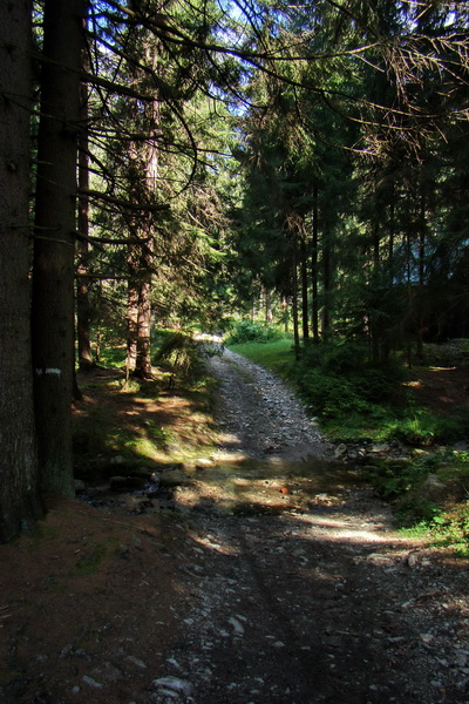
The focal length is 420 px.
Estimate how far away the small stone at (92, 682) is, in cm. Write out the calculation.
Opposite edges: (82, 676), (102, 688)
Physical size ≈ 13.3 cm
Size in pixels = √((102 − 82)² + (688 − 676)²) = 23 px
Distance = focal length × physical size / size in pixels = 420 × 13.3 / 23 = 242.9 cm
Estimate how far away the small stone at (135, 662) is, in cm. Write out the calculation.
Opposite edges: (126, 656), (146, 667)
Physical size ≈ 14.5 cm
Size in pixels = √((146 − 126)² + (667 − 656)²) = 23 px
Distance = focal length × physical size / size in pixels = 420 × 14.5 / 23 = 264.8 cm
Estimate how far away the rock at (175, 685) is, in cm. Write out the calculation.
Opposite edges: (153, 682), (192, 688)
Physical size ≈ 24.4 cm
Size in pixels = √((192 − 153)² + (688 − 682)²) = 39 px
Distance = focal length × physical size / size in pixels = 420 × 24.4 / 39 = 262.8 cm
